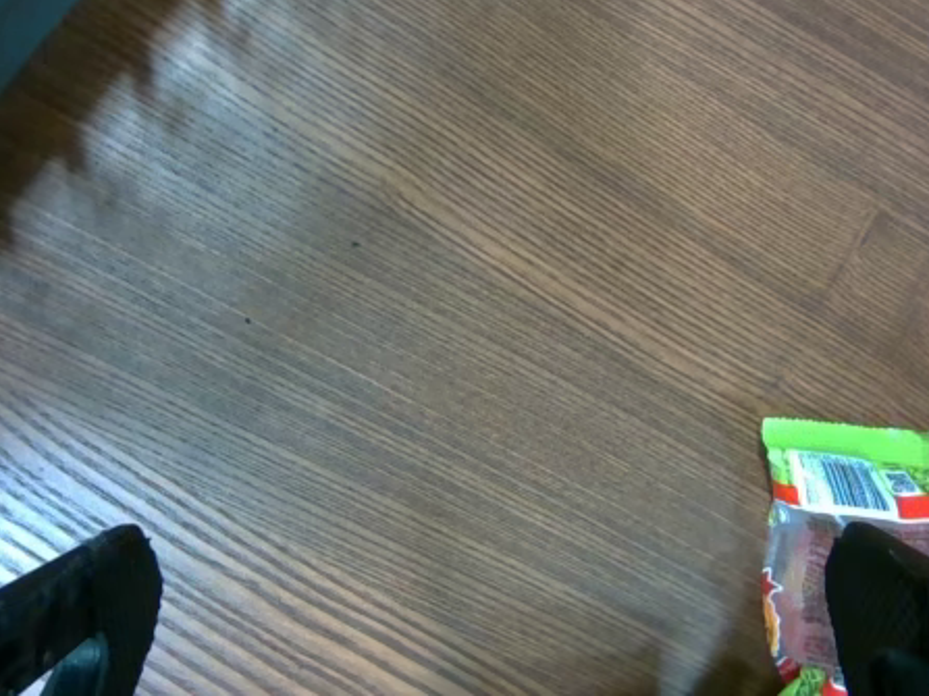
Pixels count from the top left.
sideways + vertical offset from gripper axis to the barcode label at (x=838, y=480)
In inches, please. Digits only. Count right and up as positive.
(5.1, -3.7)

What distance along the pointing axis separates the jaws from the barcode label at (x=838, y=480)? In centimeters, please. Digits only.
13.2

